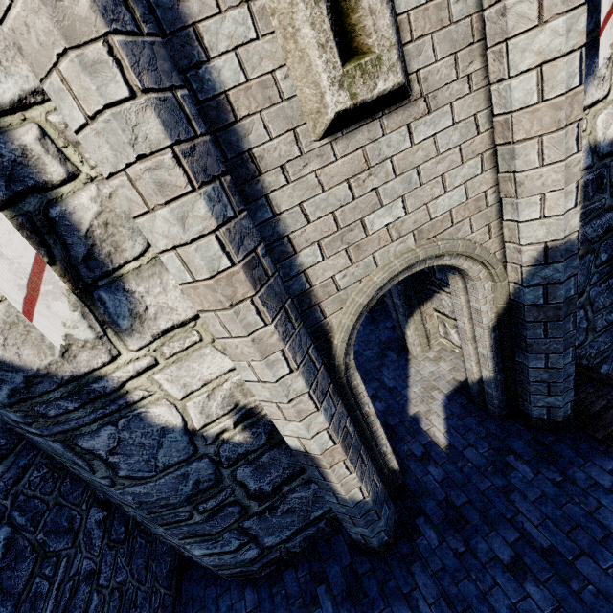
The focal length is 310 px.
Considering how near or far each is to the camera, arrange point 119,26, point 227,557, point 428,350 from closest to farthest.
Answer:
point 119,26
point 227,557
point 428,350

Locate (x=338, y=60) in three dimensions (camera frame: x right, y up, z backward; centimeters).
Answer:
(22, 169, -211)

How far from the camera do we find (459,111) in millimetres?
2674

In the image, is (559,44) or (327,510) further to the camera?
(327,510)

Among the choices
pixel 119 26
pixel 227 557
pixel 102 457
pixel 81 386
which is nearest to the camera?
pixel 119 26

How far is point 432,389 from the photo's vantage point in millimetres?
5574

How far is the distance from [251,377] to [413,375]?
4.40 meters

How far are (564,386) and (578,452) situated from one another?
3.00ft

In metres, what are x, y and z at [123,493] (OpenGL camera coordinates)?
(-1.93, -1.97, -3.22)

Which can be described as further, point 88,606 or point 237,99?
point 88,606

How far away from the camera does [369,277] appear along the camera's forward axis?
2957mm

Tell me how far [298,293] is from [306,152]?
1.16 m

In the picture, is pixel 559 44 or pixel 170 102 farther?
pixel 559 44

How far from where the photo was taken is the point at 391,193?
108 inches

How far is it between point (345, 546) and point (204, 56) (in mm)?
5394

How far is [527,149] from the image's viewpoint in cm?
259

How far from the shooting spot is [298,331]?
248 cm

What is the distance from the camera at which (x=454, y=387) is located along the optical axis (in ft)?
17.8

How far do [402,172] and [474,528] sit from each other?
13.7 ft

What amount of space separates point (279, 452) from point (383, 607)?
82.9 inches

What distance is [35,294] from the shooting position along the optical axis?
1.95 m

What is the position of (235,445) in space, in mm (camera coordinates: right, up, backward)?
(-754, -1473, -3240)

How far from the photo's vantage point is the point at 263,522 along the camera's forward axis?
3.81 meters
